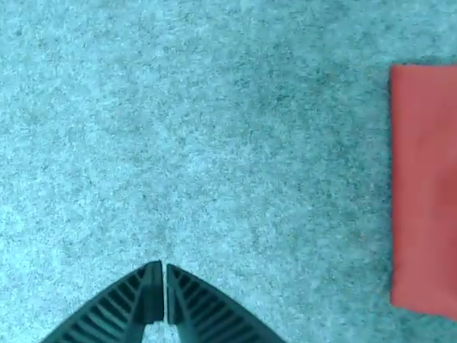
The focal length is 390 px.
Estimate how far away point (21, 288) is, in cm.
29.2
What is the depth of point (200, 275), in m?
0.272
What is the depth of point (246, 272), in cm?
26.7
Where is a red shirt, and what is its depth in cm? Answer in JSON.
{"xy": [427, 180], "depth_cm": 24.6}
